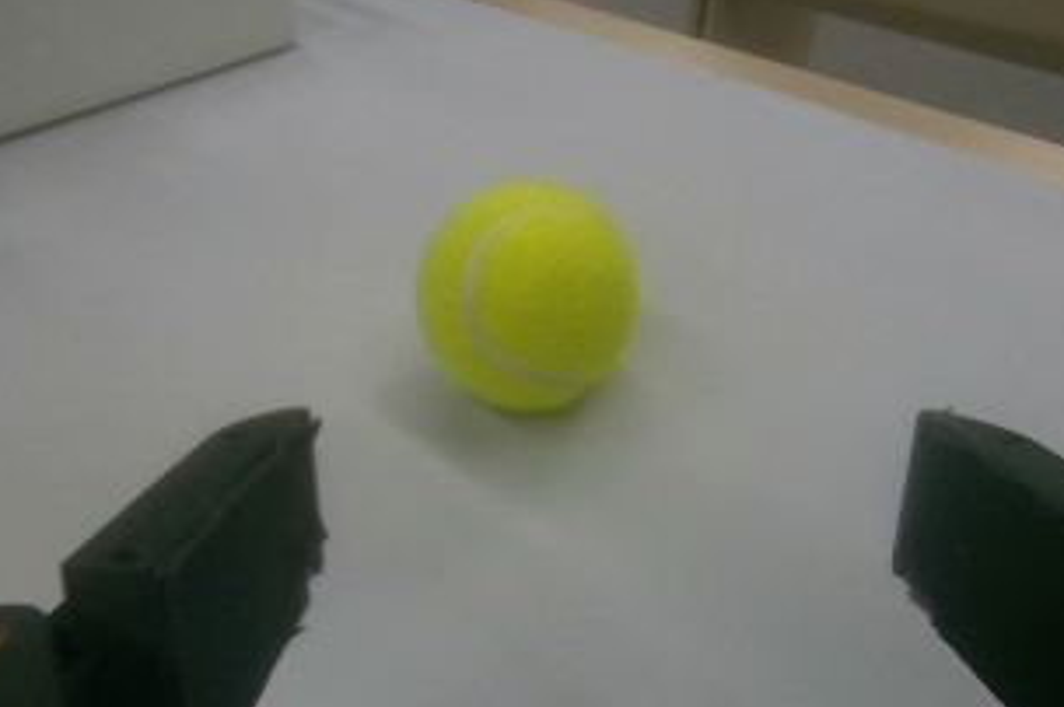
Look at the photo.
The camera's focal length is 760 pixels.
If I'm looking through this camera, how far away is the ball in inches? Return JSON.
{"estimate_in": 7.9}

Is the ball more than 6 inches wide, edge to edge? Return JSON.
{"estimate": false}

